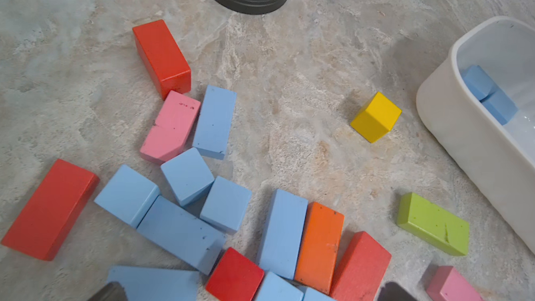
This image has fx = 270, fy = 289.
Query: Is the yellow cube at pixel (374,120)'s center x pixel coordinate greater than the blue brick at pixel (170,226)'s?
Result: yes
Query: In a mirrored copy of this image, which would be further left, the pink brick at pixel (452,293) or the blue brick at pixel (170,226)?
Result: the pink brick
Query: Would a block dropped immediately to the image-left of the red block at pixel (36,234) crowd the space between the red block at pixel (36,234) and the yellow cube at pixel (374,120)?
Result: no
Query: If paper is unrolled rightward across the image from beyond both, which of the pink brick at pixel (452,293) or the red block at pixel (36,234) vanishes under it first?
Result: the red block
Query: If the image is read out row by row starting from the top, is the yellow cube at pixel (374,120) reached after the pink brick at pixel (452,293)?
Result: no
